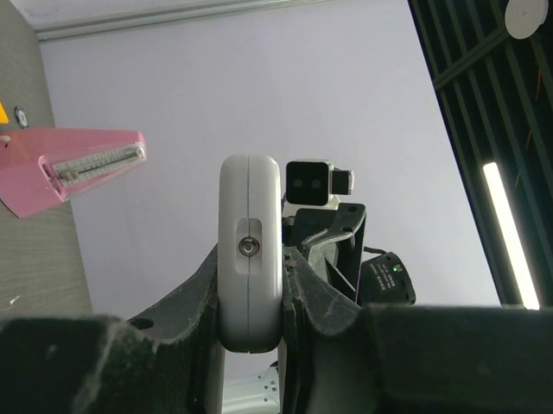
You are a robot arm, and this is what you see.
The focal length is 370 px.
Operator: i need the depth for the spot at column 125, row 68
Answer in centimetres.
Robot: 85.9 cm.
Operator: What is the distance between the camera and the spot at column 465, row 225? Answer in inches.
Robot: 37.1 in.
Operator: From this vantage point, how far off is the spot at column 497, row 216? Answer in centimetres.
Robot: 236.9 cm.
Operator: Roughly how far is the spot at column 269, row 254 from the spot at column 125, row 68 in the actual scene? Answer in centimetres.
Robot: 90.4 cm.
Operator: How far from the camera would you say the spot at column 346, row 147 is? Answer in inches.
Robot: 36.4 in.
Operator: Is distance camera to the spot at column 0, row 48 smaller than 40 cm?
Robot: No.
